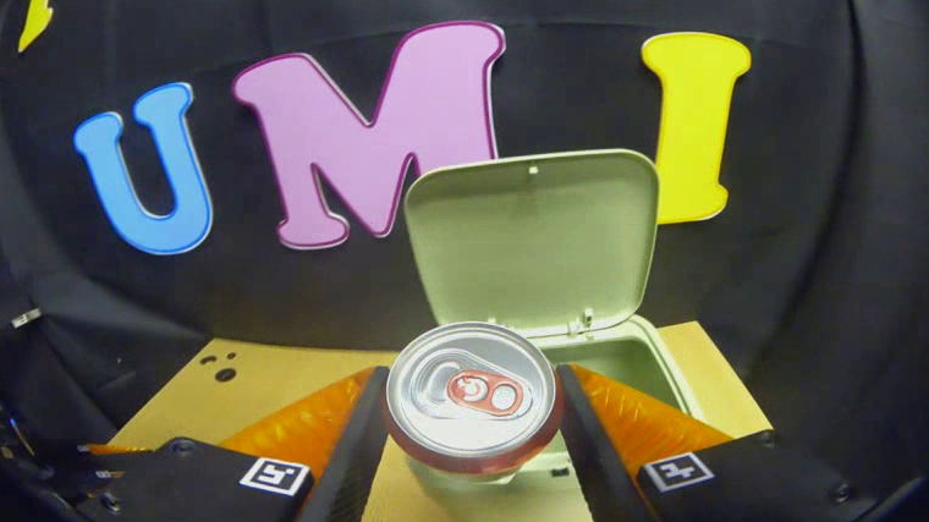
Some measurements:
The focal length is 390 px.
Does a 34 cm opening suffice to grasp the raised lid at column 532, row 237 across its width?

Yes.

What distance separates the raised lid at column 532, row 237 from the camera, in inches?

Approx. 11.8 in.

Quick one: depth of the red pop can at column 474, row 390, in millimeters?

Approx. 120 mm.

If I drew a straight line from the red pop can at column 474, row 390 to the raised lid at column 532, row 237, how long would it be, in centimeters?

Approx. 19.0 cm.

